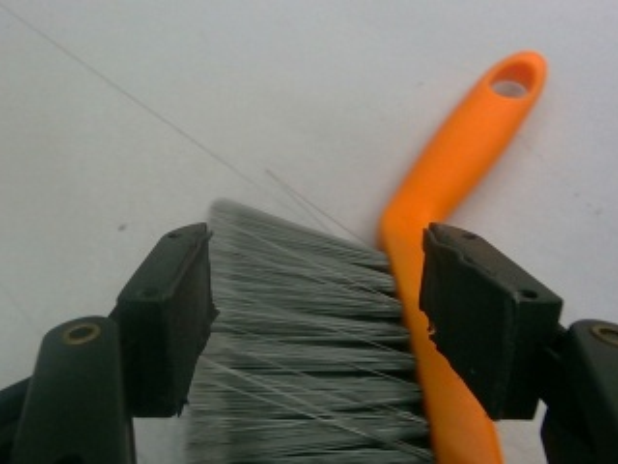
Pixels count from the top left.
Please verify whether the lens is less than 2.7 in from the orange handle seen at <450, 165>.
No.
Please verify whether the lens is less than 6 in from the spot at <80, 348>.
Yes.
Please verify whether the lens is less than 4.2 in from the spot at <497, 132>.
No.
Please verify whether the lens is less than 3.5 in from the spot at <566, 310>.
No.
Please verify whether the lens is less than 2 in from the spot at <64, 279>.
No.
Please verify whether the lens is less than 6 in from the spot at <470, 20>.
No.
